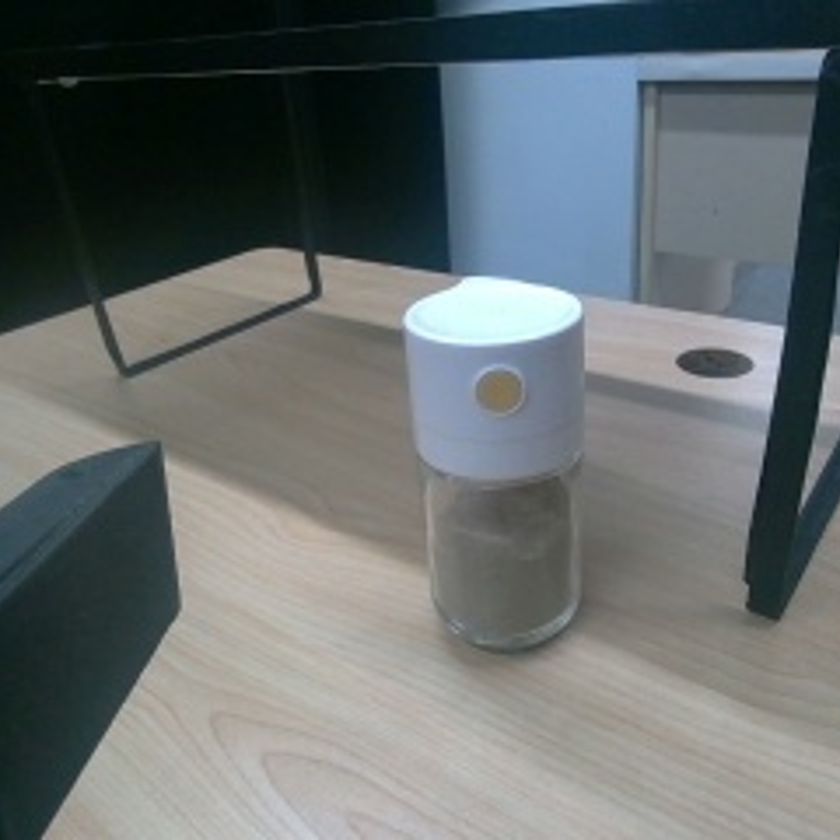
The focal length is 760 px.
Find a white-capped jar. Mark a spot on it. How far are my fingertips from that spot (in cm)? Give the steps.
Where the fingertips would meet: at (518, 464), depth ≈ 11.2 cm
White-capped jar: at (498, 474), depth ≈ 28.8 cm
Forward = object depth − fingertip depth = 28.8 − 11.2 = 17.6 cm
Right of the fingertips ≈ 0.7 cm
Down from the fingertips ≈ 1.4 cm
Total distance = √(forward² + right² + down²) = √(17.6² + 0.7² + 1.4²) = 17.7 cm
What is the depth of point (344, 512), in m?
0.448
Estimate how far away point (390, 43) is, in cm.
32.9
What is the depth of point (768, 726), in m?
0.284
